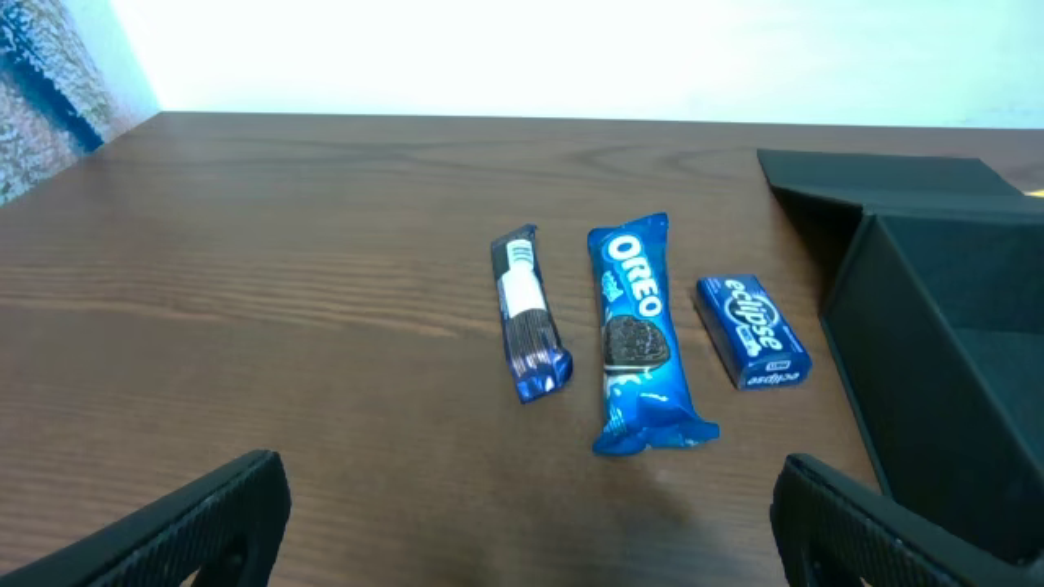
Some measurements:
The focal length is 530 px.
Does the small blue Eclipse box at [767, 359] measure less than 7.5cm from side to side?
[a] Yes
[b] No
a

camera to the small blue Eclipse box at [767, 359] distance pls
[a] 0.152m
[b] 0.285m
b

